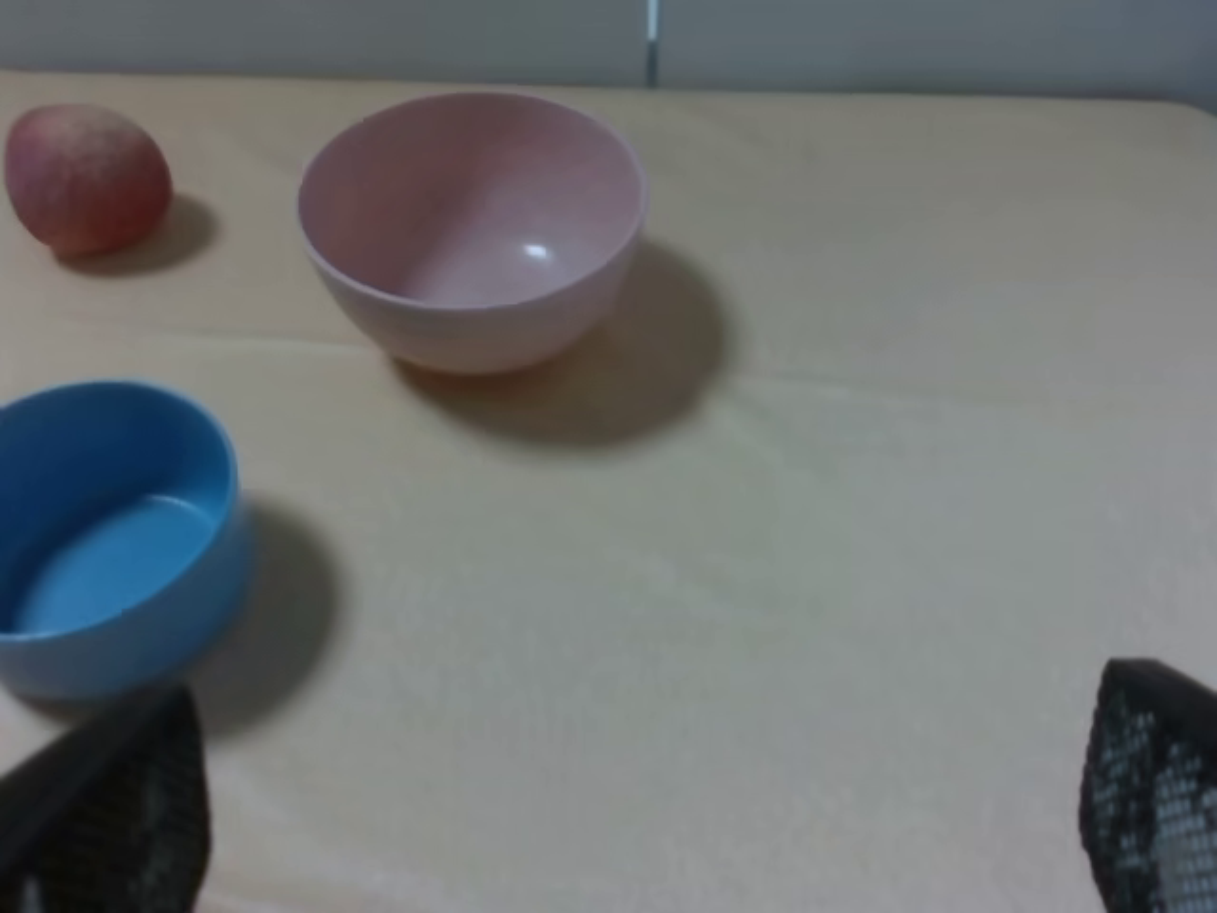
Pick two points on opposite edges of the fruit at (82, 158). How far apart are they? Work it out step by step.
Physical span ≈ 6.9 cm
Opposite edges: (69, 105), (106, 254)
Span in the image = √((106 − 69)² + (254 − 105)²) = 154 px
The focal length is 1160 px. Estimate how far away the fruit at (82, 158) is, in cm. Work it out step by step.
Depth = focal length × physical span / span in the image = 1160 × 6.9 / 154 = 52.0 cm
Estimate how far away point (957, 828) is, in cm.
38.5
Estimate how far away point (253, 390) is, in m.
0.516
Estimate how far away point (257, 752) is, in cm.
40.4
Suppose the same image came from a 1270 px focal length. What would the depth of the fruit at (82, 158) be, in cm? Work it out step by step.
Depth = focal length × physical span / span in the image = 1270 × 6.9 / 154 = 56.9 cm
